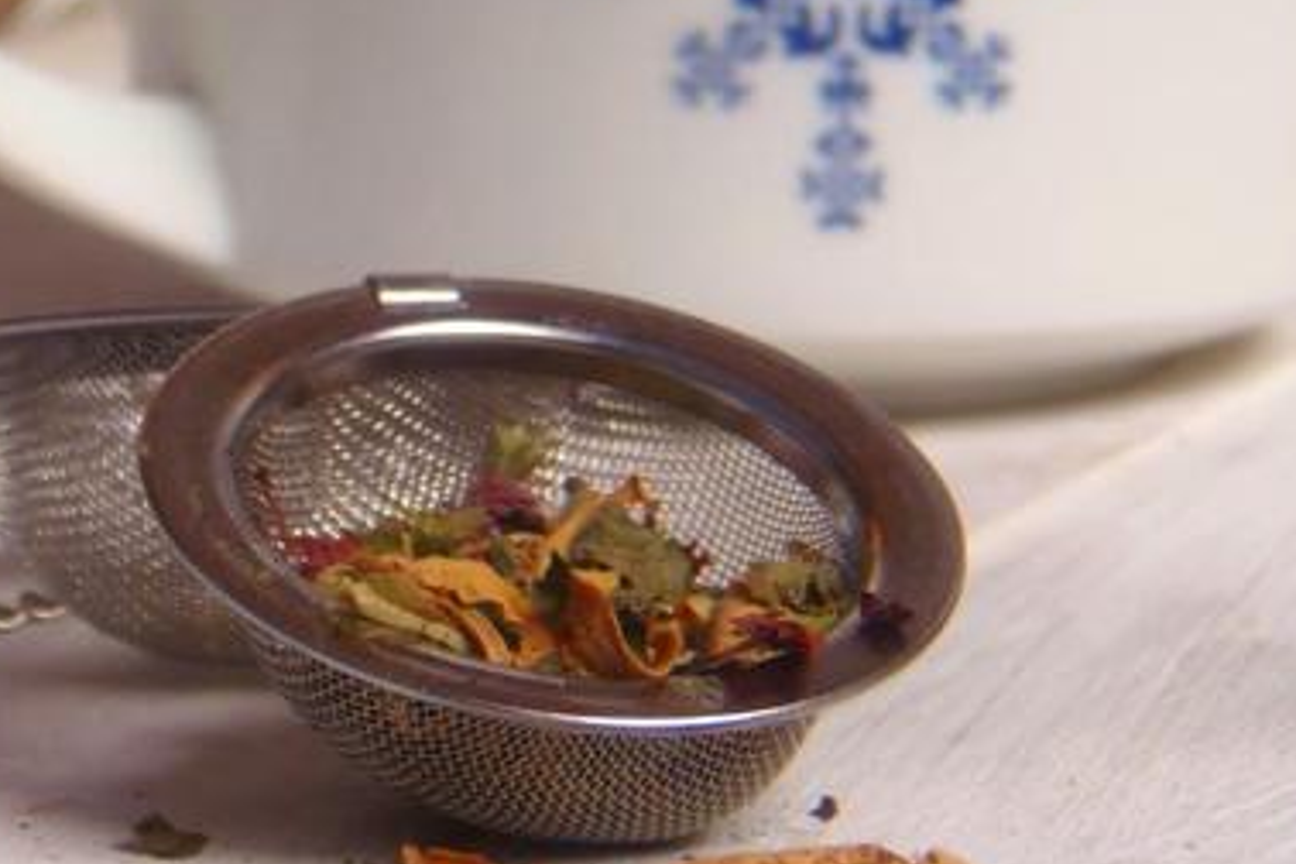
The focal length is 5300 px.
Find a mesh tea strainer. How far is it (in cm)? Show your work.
Position in the image: (594, 420)
Endpoints: (142, 447), (944, 618)
Span in pixels = √((944 − 142)² + (618 − 447)²) = 820 px
True span ≈ 5.3 cm
Distance = focal length × true span ÷ span in pixels = 5300 × 5.3 ÷ 820 = 34.3 cm
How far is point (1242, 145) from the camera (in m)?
0.400
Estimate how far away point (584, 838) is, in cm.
32.3
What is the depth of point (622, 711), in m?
0.315
